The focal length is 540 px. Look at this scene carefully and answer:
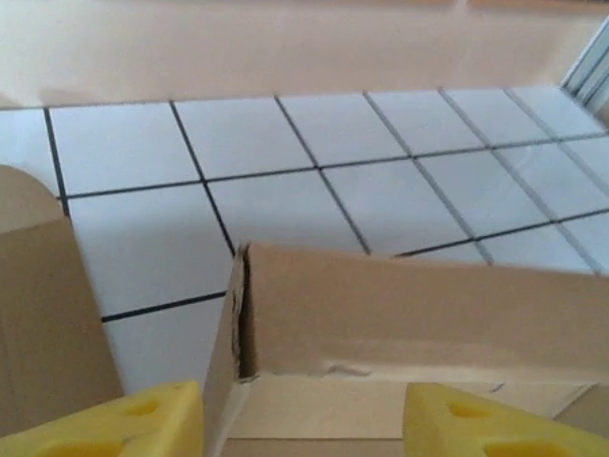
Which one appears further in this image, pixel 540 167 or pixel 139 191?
pixel 540 167

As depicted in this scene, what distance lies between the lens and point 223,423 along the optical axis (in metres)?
0.171

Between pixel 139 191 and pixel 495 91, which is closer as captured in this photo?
pixel 139 191

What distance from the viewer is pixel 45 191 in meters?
0.341

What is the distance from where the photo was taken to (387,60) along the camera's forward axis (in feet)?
1.723

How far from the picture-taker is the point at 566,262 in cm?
45.5

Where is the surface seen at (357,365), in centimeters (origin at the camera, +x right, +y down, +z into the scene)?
(1.6, 4.0, 15.9)

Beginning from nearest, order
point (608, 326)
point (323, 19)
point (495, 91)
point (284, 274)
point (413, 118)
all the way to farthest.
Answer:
point (284, 274) < point (608, 326) < point (323, 19) < point (413, 118) < point (495, 91)

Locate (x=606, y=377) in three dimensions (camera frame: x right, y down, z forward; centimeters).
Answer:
(10.3, 5.1, 18.6)

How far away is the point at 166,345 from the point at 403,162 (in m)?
0.275

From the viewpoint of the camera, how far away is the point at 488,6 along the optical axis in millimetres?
526

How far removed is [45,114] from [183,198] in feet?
0.435

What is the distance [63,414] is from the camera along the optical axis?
271 millimetres

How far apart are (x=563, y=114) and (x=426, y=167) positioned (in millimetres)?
251

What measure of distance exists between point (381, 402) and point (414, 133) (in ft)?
1.010

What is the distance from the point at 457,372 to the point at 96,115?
0.358 meters

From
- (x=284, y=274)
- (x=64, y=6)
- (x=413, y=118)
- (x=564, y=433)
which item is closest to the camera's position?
(x=564, y=433)

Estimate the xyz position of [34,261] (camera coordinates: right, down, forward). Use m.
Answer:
(-0.163, 0.020, 0.321)

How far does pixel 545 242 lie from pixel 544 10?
26.7cm

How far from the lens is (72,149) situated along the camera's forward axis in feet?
1.285

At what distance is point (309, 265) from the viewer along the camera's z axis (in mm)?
181

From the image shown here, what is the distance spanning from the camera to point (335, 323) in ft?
0.549

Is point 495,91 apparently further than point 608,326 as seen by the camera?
Yes
